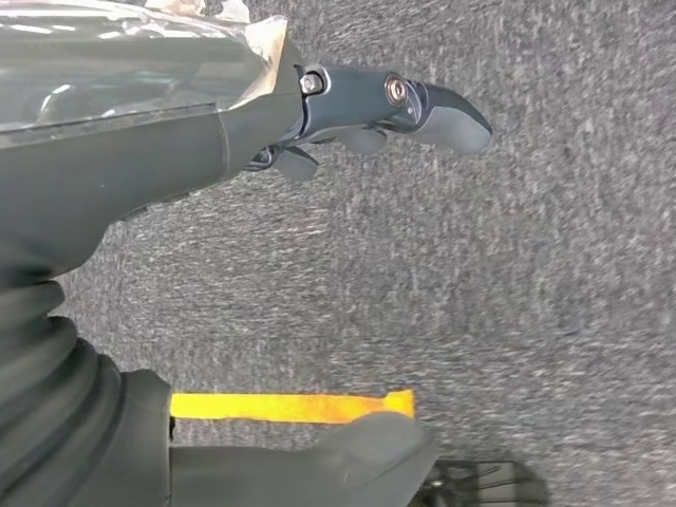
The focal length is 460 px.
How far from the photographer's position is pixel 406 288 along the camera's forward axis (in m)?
0.69

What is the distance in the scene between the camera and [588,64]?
633 mm

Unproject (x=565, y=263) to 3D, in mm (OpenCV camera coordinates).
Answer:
(314, 14, 600)

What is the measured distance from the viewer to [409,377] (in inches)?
26.19

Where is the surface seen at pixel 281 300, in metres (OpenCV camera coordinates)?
(-0.093, 0.079, 0.777)

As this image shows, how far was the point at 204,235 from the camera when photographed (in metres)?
0.87

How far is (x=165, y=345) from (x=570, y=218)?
0.72 meters

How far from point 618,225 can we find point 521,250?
13.1 centimetres

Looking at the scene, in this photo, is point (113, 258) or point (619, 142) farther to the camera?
point (113, 258)

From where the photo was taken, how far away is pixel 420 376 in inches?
25.91

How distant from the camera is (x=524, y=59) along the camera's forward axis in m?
0.67

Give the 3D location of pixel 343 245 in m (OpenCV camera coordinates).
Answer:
(0.011, -0.013, 0.745)

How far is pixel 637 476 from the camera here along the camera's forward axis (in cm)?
52.4

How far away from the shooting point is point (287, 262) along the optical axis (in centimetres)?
78.4

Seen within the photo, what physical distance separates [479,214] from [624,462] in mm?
375

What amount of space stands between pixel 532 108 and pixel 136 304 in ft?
2.58

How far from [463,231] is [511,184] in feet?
0.33

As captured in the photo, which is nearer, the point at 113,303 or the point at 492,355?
the point at 492,355

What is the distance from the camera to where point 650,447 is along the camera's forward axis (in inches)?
20.61

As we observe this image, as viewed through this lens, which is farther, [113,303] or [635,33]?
[113,303]

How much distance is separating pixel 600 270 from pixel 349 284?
367mm
